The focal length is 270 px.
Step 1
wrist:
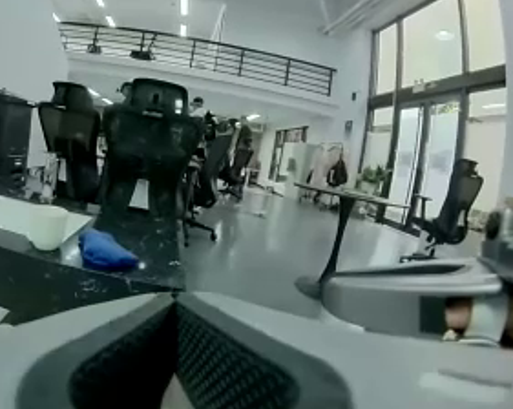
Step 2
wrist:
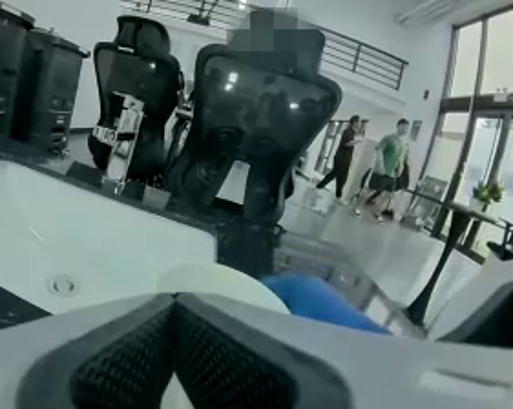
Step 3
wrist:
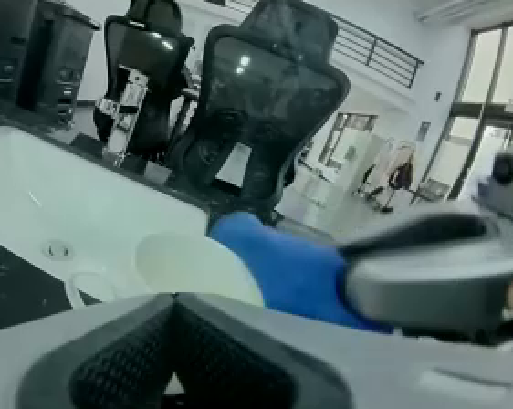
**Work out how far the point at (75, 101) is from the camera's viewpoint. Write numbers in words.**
Six feet

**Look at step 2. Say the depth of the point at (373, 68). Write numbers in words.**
Nineteen feet

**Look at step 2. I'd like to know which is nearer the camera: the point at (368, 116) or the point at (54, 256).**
The point at (54, 256)

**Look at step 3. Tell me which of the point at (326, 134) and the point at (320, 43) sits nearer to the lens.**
The point at (320, 43)

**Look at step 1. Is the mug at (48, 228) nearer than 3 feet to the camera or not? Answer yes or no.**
Yes

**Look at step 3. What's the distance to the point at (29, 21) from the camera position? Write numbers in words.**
Three feet

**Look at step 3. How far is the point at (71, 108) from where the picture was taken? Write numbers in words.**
Six feet

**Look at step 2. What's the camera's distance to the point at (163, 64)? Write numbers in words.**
Four feet

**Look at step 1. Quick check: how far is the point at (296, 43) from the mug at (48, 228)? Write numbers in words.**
Twenty-four feet

